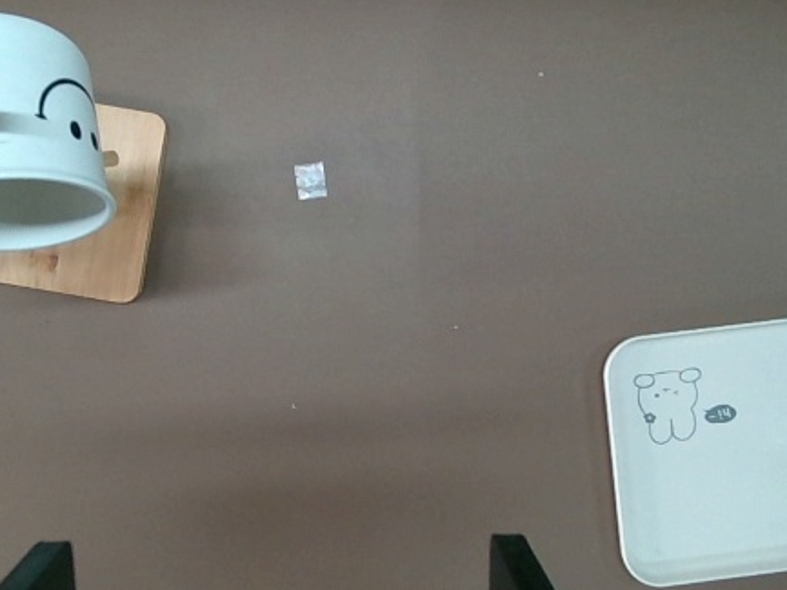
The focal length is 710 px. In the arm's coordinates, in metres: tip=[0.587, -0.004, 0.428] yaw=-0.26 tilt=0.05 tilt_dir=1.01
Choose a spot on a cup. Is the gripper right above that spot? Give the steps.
Cup: pixel (0, 169)
Where the gripper would land: (312, 341)
Error right in the image ≈ -0.125 m
Error up in the image ≈ 0.109 m
Image right, in the arm's axes = (cos(yaw), sin(yaw)) = (cos(-0.26), sin(-0.26)) = (0.966, -0.257)
Image up, in the arm's axes = (-sin(yaw), cos(yaw)) = (0.257, 0.966)
Move = error right × image right + error up × image up = -0.125 × (0.966, -0.257) + 0.109 × (0.257, 0.966) = (-0.093, 0.137) m
New position = tip + move = (0.587, -0.004) + (-0.093, 0.137) = (0.494, 0.133) m
Length of the move = √((-0.093)² + 0.137²) = 0.166 m
Lined up (within 0.02 m)? 0.166 ≥ 0.02, so no
